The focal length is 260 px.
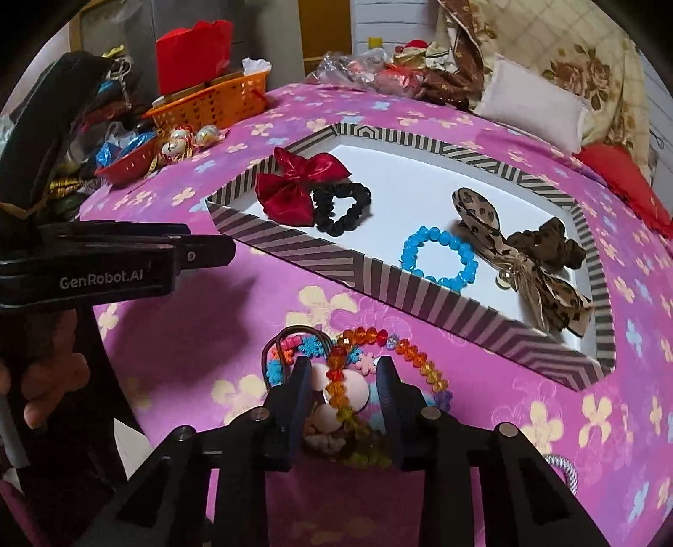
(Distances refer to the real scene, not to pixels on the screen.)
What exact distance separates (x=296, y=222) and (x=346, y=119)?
30.9 cm

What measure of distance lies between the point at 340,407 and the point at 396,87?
0.992 metres

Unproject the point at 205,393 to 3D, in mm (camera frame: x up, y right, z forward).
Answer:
(-56, -80, 134)

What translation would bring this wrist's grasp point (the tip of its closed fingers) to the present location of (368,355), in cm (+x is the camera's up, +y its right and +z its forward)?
(0.4, 1.5, 1.5)

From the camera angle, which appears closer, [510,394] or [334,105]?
[510,394]

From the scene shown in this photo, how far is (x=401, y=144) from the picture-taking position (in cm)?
28.1

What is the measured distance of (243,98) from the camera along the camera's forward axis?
0.458 metres

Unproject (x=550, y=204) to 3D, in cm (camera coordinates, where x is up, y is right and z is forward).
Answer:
(11.3, 25.3, 21.7)

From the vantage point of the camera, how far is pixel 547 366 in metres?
0.117

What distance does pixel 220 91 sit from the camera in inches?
15.62

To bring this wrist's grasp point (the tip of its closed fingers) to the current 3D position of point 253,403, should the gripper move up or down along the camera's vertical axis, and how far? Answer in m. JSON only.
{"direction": "down", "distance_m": 0.021}

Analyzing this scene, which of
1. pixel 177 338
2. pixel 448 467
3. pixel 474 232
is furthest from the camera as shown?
pixel 474 232

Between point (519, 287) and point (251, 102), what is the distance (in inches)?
26.64

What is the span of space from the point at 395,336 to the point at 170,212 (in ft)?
0.965

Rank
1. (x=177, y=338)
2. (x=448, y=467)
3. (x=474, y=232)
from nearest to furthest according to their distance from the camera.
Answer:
(x=448, y=467)
(x=177, y=338)
(x=474, y=232)

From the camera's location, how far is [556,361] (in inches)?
4.29

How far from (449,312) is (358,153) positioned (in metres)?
0.263

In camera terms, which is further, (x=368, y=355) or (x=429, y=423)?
(x=368, y=355)

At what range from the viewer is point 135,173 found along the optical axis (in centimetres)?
34.6

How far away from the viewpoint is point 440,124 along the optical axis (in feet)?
1.233

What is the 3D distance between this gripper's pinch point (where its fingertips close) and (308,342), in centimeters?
3.0

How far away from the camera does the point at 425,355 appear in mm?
141

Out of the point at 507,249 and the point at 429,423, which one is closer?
the point at 429,423

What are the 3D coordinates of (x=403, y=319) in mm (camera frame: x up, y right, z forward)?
(-13, 40, 158)

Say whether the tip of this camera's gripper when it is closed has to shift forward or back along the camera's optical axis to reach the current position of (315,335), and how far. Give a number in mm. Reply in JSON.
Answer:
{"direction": "forward", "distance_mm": 24}

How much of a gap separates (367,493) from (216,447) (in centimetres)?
8.0

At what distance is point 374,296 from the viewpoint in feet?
0.540
